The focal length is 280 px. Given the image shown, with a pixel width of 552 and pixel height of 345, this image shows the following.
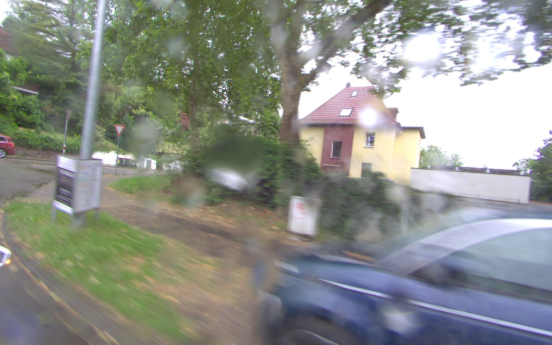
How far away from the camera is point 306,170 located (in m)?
8.69

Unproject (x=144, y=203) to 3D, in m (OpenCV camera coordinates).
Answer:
(-4.27, 0.72, 9.14)

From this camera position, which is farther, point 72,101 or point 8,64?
point 72,101

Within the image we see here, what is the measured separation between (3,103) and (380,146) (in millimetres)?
35999

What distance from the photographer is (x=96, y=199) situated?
202 inches

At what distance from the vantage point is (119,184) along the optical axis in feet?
41.2

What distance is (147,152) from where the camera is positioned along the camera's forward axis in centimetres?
3899

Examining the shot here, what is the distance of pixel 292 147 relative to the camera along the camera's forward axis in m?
8.29

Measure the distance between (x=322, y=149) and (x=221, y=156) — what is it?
2158 cm

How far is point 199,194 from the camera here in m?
10.7

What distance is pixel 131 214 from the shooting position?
7150mm

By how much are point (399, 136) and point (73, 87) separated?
124 ft

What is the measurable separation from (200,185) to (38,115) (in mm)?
31302

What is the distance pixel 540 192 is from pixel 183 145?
37.5m

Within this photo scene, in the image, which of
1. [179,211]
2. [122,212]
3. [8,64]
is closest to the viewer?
[122,212]

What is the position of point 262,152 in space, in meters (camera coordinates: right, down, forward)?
(-0.50, -0.92, 9.62)

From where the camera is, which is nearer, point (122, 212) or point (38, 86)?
point (122, 212)

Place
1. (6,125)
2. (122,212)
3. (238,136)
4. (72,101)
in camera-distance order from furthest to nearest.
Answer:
(72,101), (6,125), (238,136), (122,212)

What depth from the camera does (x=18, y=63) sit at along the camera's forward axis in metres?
27.9

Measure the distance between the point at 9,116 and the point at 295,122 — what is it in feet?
112

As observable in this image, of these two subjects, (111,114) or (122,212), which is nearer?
(122,212)

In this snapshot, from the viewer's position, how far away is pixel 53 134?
1236 inches

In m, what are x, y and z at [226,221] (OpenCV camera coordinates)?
(-1.43, 1.12, 8.01)
